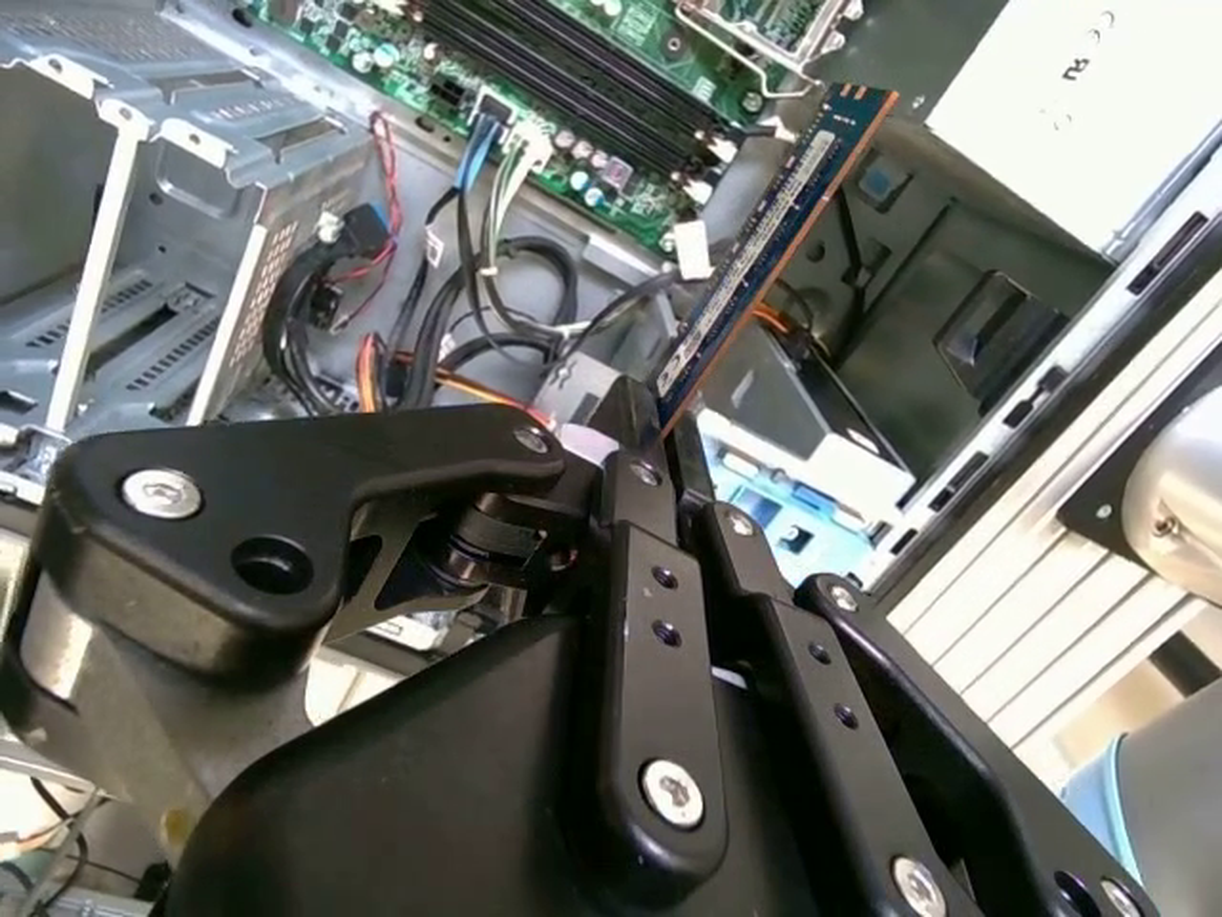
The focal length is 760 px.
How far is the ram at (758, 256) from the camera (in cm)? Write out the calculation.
Real size ≈ 6.9 cm
Opposite edges: (659, 411), (866, 88)
Apparent size = √((866 − 659)² + (411 − 88)²) = 384 px
Depth = focal length × real size ÷ apparent size = 760 × 6.9 ÷ 384 = 13.7 cm
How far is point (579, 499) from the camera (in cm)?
11.4
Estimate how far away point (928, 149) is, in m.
0.26
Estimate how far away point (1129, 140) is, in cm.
22.0
